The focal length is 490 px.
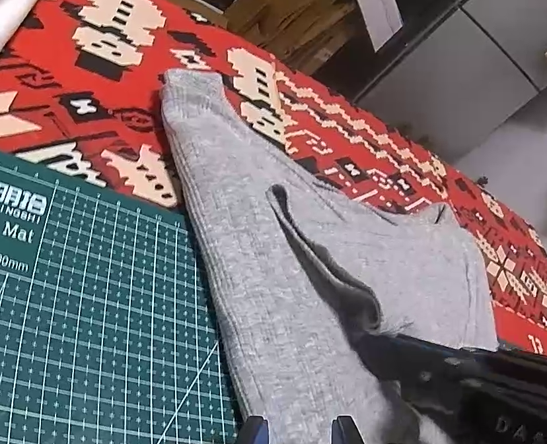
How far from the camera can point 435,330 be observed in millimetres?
278

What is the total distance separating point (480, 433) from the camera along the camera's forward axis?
6.30 inches

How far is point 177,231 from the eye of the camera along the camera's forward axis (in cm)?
23.0

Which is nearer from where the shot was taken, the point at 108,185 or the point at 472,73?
the point at 108,185

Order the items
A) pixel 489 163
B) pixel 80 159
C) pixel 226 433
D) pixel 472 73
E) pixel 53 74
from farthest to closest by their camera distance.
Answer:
1. pixel 489 163
2. pixel 472 73
3. pixel 53 74
4. pixel 80 159
5. pixel 226 433

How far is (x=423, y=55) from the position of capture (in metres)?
1.55

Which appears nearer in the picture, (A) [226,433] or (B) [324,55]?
(A) [226,433]

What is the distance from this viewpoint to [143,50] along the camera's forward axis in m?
0.32

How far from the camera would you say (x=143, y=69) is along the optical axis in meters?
0.31

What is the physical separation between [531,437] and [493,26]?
5.372 ft

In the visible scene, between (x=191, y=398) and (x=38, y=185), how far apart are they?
111 mm

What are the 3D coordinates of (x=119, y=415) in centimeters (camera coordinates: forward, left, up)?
(15.4, 5.4, -6.4)

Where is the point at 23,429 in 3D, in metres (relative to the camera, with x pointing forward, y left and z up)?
(0.130, 0.080, -0.061)

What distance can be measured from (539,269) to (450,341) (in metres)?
0.39

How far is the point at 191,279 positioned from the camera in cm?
21.6

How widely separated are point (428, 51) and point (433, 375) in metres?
1.55

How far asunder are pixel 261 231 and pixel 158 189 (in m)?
0.06

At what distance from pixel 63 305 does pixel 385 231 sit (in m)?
0.22

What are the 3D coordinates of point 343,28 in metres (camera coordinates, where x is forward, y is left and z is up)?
(1.576, -0.225, 0.669)

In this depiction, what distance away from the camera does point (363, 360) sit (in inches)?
8.97

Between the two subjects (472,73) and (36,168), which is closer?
(36,168)

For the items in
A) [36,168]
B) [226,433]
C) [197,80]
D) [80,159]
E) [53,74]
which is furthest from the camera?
[197,80]

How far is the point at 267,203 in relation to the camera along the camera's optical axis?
0.25 m
